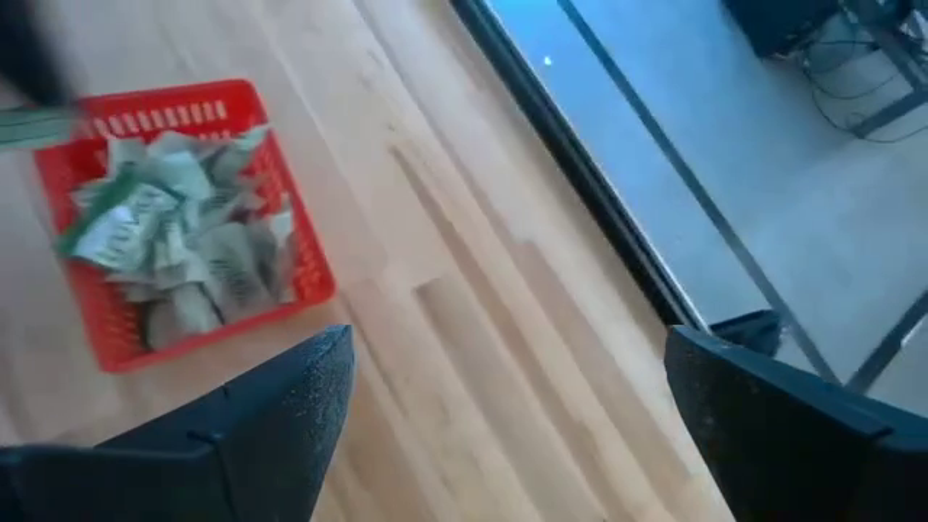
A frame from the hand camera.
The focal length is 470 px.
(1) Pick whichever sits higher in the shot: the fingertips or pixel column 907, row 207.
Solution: In the shot, pixel column 907, row 207 appears higher than the fingertips.
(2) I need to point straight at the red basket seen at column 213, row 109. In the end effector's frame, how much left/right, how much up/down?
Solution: Go 0.172 meters left and 0.043 meters up.
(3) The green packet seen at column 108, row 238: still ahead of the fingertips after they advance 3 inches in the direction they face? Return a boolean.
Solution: True
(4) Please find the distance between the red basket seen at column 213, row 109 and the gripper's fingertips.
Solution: Approximately 0.275 meters.
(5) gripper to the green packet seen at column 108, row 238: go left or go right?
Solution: My answer: left.
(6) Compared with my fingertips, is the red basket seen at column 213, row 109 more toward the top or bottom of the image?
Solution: The red basket seen at column 213, row 109 is nearer the top of the image than the fingertips.
